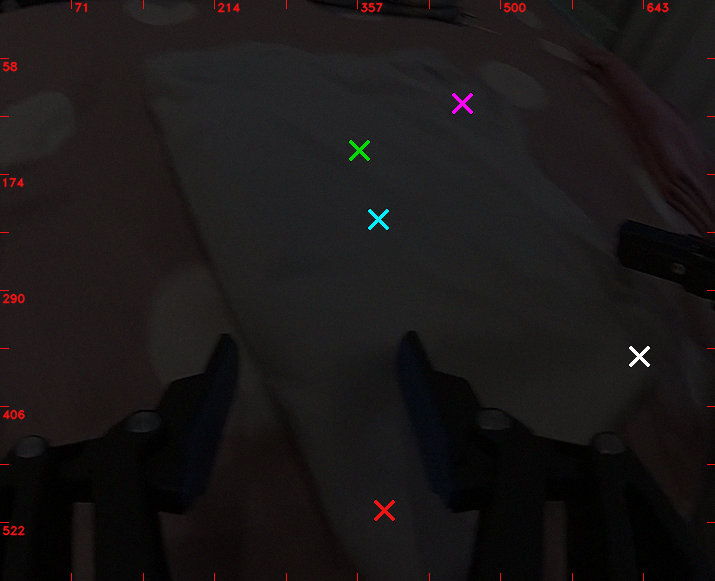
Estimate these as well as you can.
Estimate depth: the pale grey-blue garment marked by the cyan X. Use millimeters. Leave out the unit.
176
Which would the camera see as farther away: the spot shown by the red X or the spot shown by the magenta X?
spot shown by the magenta X
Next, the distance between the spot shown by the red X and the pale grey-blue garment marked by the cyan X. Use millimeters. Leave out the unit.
117
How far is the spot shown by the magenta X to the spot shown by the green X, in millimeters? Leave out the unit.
108
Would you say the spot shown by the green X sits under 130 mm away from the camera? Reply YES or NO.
NO
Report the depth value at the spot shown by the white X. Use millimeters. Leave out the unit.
183
